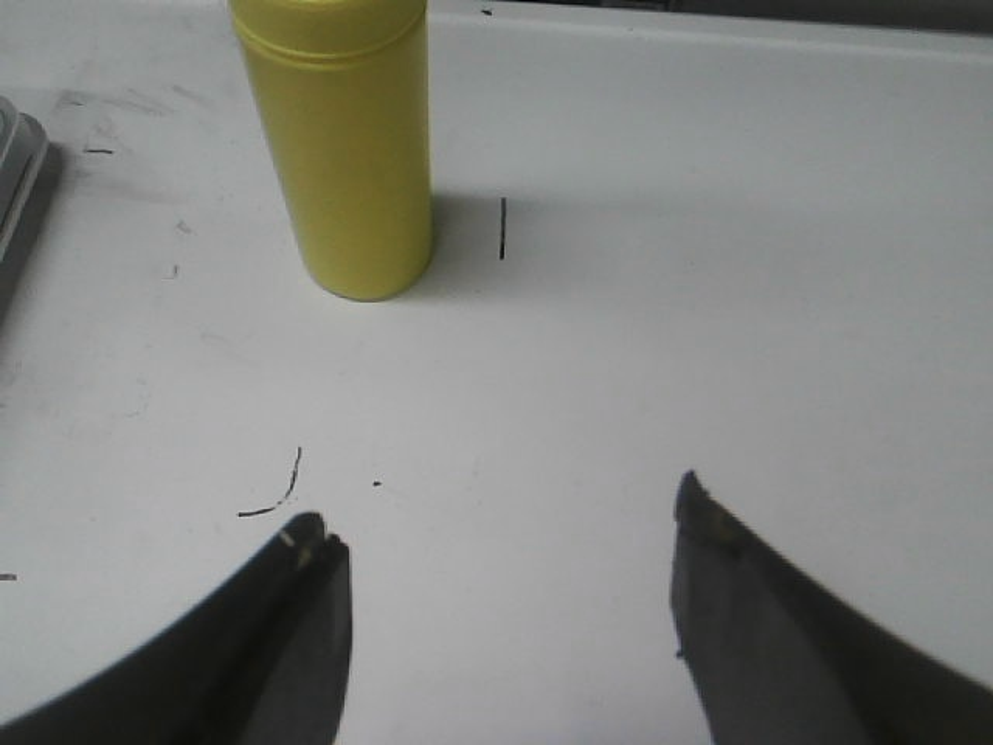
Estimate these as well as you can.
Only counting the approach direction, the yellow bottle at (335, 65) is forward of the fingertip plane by 0.152 metres.
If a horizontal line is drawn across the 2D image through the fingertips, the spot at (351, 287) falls above it.
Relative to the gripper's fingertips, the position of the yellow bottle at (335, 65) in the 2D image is higher.
